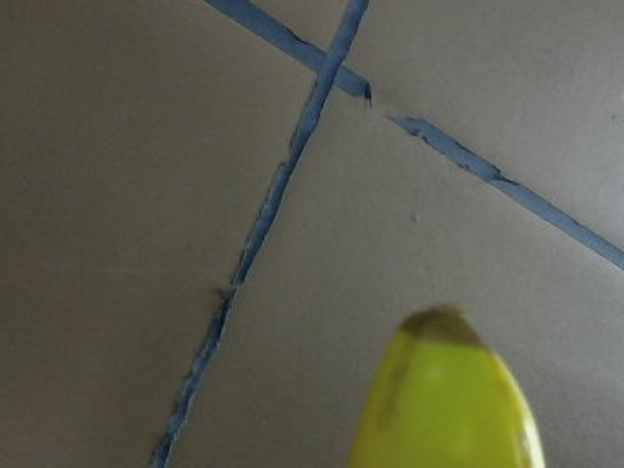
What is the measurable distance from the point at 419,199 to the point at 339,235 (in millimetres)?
51

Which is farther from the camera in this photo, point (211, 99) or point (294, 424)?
point (294, 424)

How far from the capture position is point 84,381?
0.307 metres

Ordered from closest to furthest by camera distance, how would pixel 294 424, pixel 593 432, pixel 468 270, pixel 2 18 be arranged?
pixel 2 18, pixel 294 424, pixel 468 270, pixel 593 432

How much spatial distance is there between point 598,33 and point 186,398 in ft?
1.017

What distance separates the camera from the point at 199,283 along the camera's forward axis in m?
0.325

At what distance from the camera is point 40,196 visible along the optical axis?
0.285 metres

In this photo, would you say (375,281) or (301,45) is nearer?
(301,45)

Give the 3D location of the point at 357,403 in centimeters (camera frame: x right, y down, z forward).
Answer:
(2.3, 8.4, 38.4)

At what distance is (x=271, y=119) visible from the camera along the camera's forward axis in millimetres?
330

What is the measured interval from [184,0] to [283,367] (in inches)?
6.55

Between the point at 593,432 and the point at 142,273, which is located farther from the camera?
the point at 593,432

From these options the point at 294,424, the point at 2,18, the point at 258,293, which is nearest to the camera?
the point at 2,18

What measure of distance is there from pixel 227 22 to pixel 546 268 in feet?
0.802

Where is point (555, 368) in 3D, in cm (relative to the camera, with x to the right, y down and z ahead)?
(15.0, 8.3, 46.6)

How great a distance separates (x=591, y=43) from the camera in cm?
43.6

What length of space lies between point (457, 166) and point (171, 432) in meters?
0.189

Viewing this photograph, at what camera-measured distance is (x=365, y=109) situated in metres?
0.355

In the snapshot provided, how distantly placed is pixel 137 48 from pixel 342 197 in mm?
116

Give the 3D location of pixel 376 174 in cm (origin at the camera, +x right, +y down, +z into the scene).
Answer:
(3.1, -2.8, 36.5)

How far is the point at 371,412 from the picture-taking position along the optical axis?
14.2 centimetres

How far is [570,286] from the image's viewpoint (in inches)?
18.15

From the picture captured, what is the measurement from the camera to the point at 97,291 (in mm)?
303
